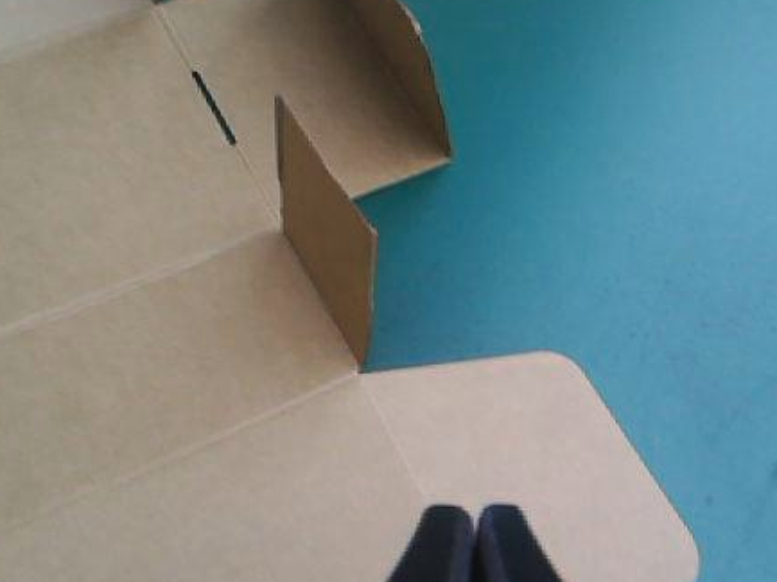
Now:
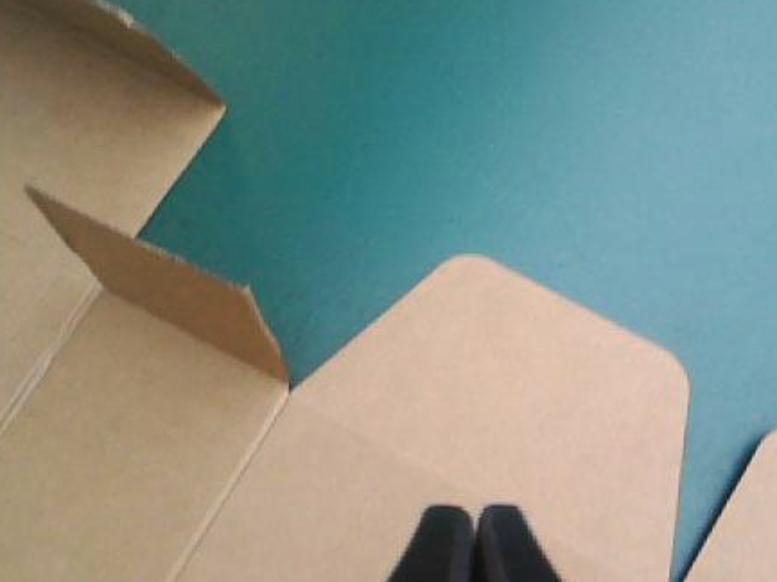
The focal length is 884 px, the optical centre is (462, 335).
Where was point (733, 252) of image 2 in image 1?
[722, 166]
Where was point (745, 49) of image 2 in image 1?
[715, 36]
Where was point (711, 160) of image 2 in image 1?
[698, 106]
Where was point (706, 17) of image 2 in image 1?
[682, 16]
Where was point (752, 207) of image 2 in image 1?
[734, 136]
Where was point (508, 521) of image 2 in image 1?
on the gripper
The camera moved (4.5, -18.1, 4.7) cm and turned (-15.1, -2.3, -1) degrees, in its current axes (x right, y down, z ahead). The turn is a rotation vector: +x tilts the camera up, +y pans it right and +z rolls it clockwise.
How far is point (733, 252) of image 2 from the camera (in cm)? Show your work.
Match in image 1: (722, 166)
Lens distortion: small
With the camera's turn undone = (722, 166) rotated by (15.1, 2.3, 1) degrees = (793, -93)
Disparity in y = -93 - 252 = -345 px
Pixels from centre = -93 - 335 = -428 px
Depth = (focal length * move down - pixels from centre * move ahead) / disparity = (884 * (-18.1) - (-428) * 4.7) / (-345) = (-16000.4 - (-2011.6)) / (-345) = -13988.8 / (-345) = 40.5 cm
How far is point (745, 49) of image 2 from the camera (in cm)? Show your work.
Match in image 1: (715, 36)
Lens distortion: small
With the camera's turn undone = (715, 36) rotated by (15.1, 2.3, 1) degrees = (801, -257)
Disparity in y = -257 - 49 = -306 px
Pixels from centre = -257 - 335 = -592 px
Depth = (focal length * move down - pixels from centre * move ahead) / disparity = (884 * (-18.1) - (-592) * 4.7) / (-306) = (-16000.4 - (-2782.4)) / (-306) = -13218 / (-306) = 43.2 cm
